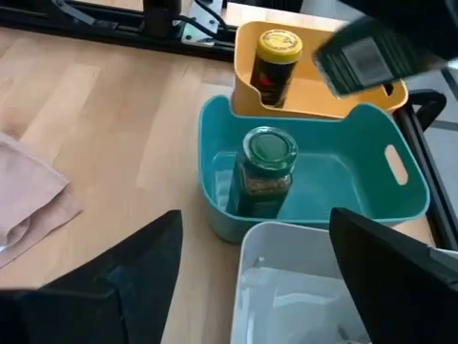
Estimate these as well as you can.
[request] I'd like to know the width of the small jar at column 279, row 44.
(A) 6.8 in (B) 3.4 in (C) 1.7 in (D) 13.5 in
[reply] (C)
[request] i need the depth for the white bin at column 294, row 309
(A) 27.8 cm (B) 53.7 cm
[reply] (A)
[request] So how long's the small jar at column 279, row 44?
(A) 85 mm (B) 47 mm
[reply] (A)
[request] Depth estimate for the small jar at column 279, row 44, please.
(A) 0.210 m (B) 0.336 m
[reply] (B)
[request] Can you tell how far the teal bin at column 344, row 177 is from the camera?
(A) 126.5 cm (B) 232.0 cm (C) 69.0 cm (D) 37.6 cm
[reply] (D)
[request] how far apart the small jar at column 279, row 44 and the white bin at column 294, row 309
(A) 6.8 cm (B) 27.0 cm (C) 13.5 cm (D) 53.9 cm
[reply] (B)
